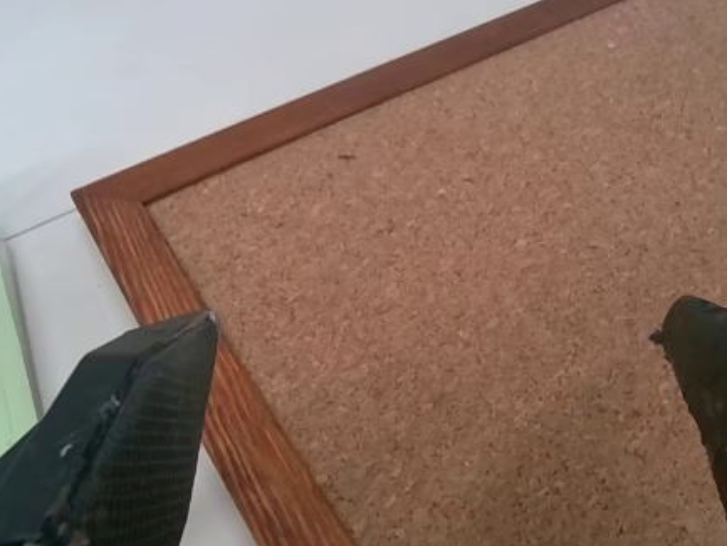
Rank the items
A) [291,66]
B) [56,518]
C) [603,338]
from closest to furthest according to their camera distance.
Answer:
1. [56,518]
2. [603,338]
3. [291,66]

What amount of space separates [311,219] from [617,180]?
9.9 centimetres

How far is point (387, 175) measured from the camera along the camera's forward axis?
0.718 ft

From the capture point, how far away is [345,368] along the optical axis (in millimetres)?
174

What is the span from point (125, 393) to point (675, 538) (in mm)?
126

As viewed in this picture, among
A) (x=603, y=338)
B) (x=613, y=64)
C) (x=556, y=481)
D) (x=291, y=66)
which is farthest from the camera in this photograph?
(x=291, y=66)

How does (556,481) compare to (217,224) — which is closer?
(556,481)

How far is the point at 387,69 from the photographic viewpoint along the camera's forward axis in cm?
25.2

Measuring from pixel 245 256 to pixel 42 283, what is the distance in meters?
0.063

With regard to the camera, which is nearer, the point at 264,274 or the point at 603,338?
the point at 603,338

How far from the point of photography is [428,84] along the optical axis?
0.814 feet

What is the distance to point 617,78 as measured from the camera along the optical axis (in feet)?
0.803

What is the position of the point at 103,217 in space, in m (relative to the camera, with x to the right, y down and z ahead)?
(-0.081, -0.017, 0.212)

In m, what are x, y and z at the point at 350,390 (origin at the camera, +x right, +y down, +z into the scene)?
(-0.003, 0.030, 0.170)

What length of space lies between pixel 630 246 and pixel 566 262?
0.069 ft

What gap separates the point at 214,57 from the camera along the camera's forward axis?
0.924ft

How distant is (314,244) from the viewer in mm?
202

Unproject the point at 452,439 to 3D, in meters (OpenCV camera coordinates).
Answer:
(0.022, 0.040, 0.160)

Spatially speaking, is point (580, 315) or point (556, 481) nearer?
point (556, 481)

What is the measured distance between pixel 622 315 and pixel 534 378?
0.107 ft

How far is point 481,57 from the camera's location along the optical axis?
25.5 cm

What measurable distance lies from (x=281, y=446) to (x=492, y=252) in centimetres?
8.3

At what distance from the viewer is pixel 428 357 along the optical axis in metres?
0.175
